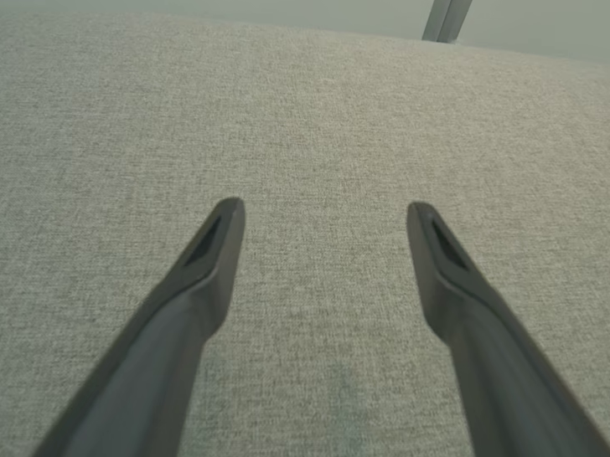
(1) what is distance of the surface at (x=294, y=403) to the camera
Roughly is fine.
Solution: roughly 6 in
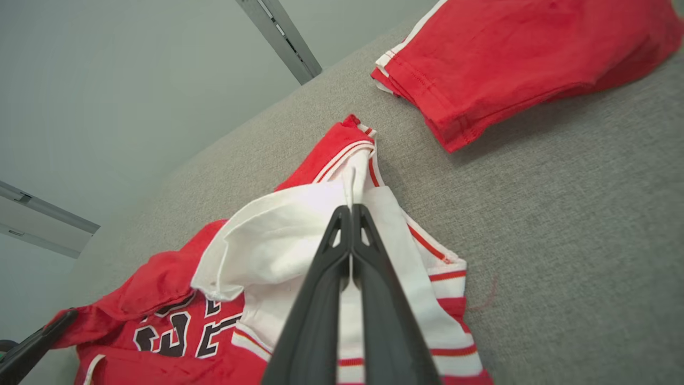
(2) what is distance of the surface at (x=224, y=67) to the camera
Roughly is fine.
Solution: roughly 25 in
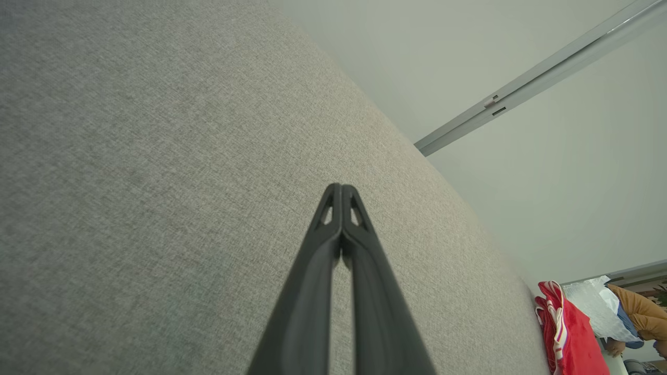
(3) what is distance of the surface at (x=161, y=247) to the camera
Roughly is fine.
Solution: roughly 5 in
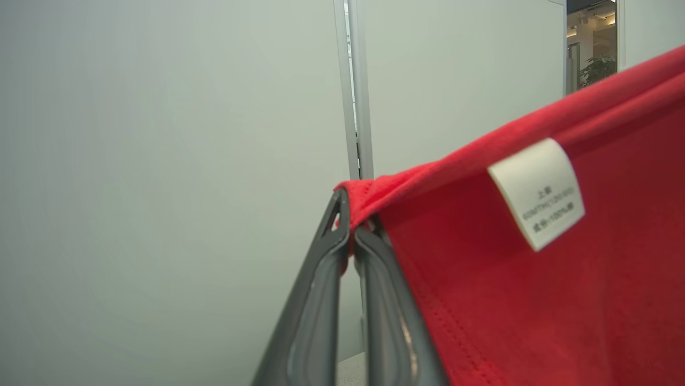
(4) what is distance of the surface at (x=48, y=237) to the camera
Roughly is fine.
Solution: roughly 16 in
